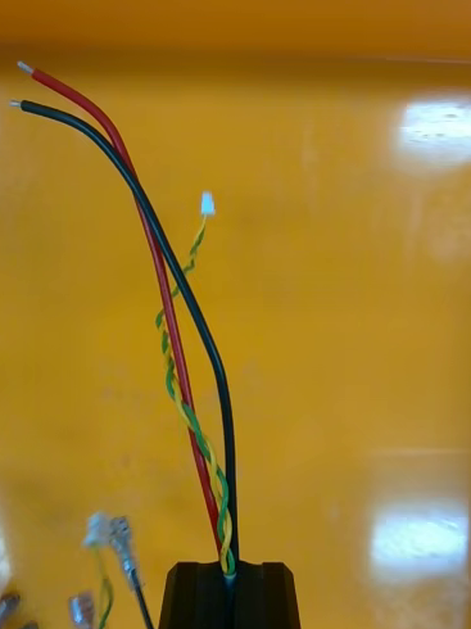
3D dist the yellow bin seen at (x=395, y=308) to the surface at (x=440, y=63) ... 3.1 inches
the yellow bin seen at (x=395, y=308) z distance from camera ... 6.9 inches
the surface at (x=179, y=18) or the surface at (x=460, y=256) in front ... The surface at (x=179, y=18)
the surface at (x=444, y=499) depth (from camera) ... 7.6 inches
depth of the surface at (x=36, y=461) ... 6.9 inches
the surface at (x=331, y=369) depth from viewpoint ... 7.0 inches
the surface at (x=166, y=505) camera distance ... 7.2 inches
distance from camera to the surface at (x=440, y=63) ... 6.3 inches
